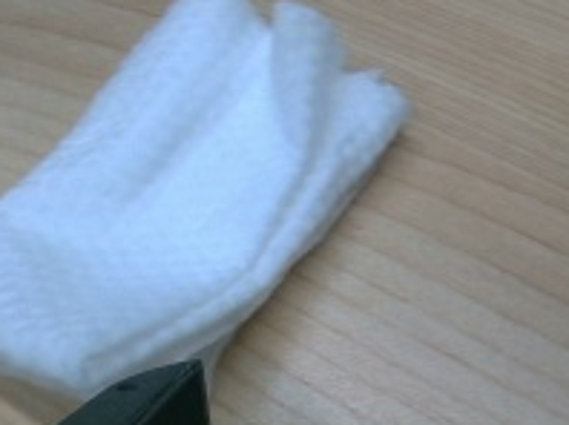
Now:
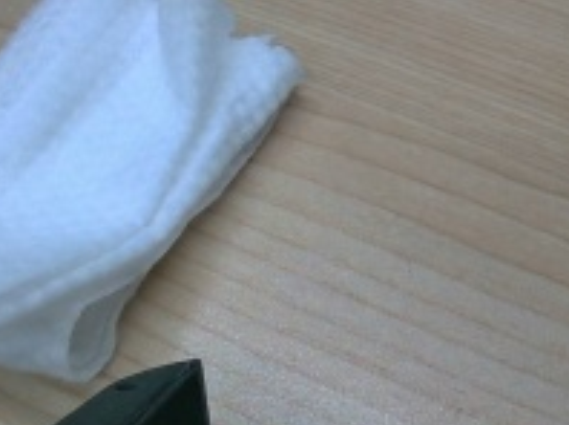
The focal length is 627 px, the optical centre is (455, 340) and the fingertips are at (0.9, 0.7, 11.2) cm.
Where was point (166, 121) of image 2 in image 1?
[274, 159]
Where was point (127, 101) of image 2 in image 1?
[235, 136]
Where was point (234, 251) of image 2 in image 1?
[332, 298]
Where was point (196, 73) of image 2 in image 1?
[308, 112]
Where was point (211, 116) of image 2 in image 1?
[319, 157]
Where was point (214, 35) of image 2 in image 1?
[326, 73]
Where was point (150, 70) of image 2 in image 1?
[259, 104]
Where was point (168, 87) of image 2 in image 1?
[276, 123]
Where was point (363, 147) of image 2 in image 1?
[468, 195]
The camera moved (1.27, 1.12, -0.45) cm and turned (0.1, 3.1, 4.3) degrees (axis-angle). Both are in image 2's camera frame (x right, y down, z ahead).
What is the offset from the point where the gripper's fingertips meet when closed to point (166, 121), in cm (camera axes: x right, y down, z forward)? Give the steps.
In image 1: (274, 159)
Lens distortion: small
Corrected for the turn = (274, 159) rotated by (-0.1, -3.1, -4.3) degrees = (223, 173)
Parallax in x = 223 - 166 = 57 px
Pixels from centre = 223 - 455 = -232 px
Depth = (focal length * move right - pixels from centre * move ahead) / parallax = (627 * 1.27 - (-232) * (-0.45)) / 57 = (796.29 - 104.4) / 57 = 691.89 / 57 = 12.1 cm
Right of the camera = (x - centre x) * depth / focal length = (166 - 455) * 12.1 / 627 = -5.6 cm
Down from the camera = (y - centre y) * depth / focal length = (121 - 340) * 12.1 / 627 = -4.2 cm
From the fingertips = (right, down, depth) - fingertips = (-5.6, -4.2, 12.1) - (0.9, 0.7, 11.2) = (-6.5, -4.9, 0.9) cm
Between the fingers? no
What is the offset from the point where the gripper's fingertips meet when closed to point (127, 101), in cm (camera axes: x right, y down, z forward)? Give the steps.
In image 1: (235, 136)
Lens distortion: small
Corrected for the turn = (235, 136) rotated by (-0.1, -3.1, -4.3) degrees = (181, 152)
Parallax in x = 181 - 127 = 54 px
Pixels from centre = 181 - 455 = -274 px
Depth = (focal length * move right - pixels from centre * move ahead) / parallax = (627 * 1.27 - (-274) * (-0.45)) / 54 = (796.29 - 123.3) / 54 = 672.99 / 54 = 12.5 cm
Right of the camera = (x - centre x) * depth / focal length = (127 - 455) * 12.5 / 627 = -6.5 cm
Down from the camera = (y - centre y) * depth / focal length = (101 - 340) * 12.5 / 627 = -4.8 cm
From the fingertips = (right, down, depth) - fingertips = (-6.5, -4.8, 12.5) - (0.9, 0.7, 11.2) = (-7.4, -5.5, 1.3) cm
Between the fingers? no
